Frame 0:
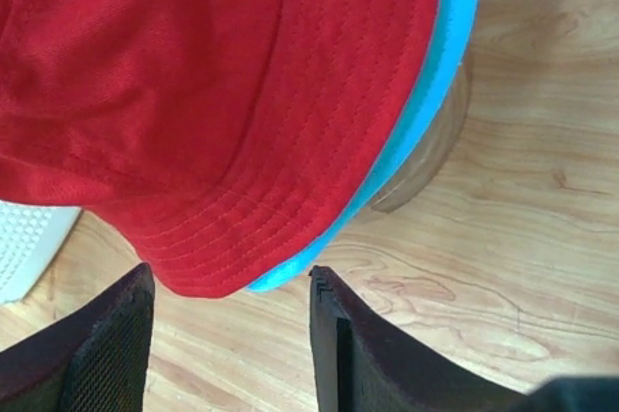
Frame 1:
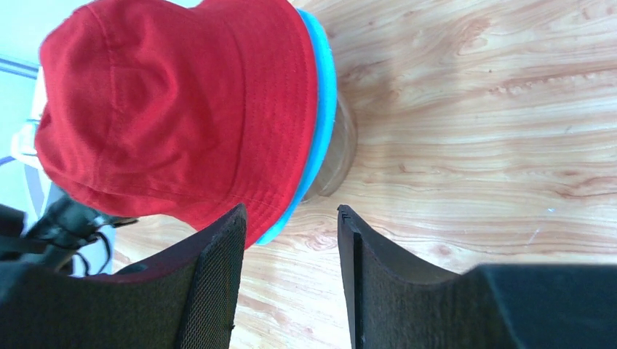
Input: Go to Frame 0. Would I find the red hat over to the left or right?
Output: Left
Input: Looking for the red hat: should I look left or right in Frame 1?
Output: Left
